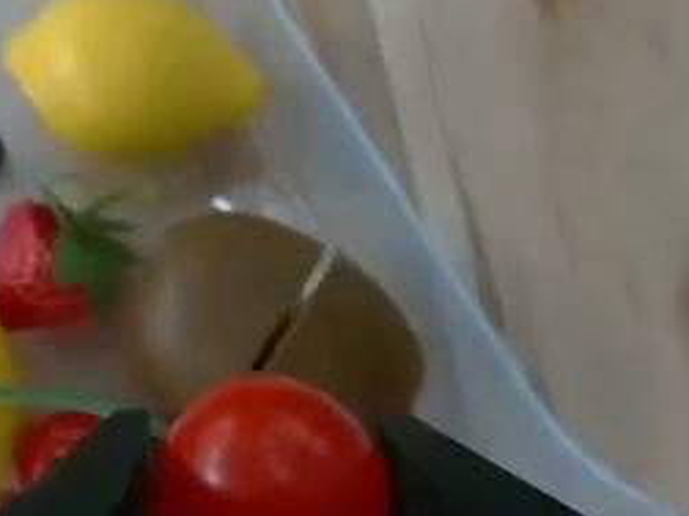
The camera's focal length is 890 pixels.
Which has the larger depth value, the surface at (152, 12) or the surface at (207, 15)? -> The surface at (207, 15).
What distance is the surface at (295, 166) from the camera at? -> 233 millimetres.
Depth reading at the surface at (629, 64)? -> 247 millimetres, roughly.
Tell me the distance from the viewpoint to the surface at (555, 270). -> Close to 230 millimetres.
